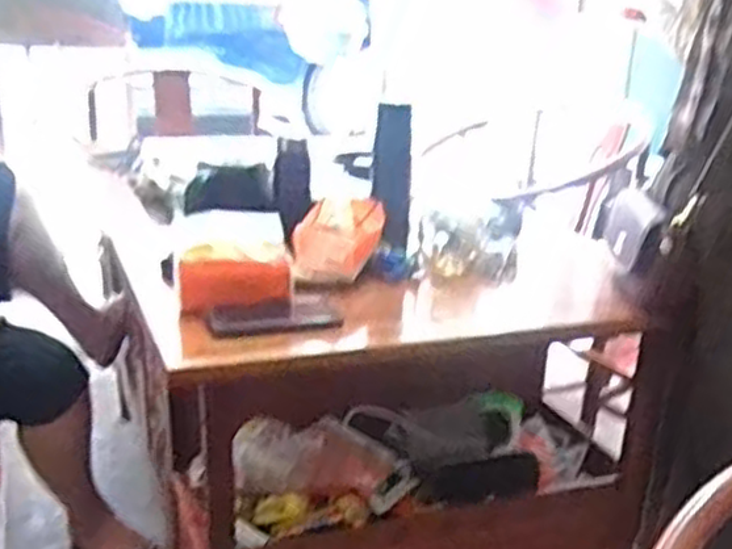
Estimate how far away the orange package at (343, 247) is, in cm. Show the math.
Edges: (291, 241), (380, 241)
Physical size: about 12.5 cm
Size in the image = 380 - 291 = 89 px
Focal length: about 880 px
Depth = focal length * physical size / size in the image = 880 * 12.5 / 89 = 123.6 cm
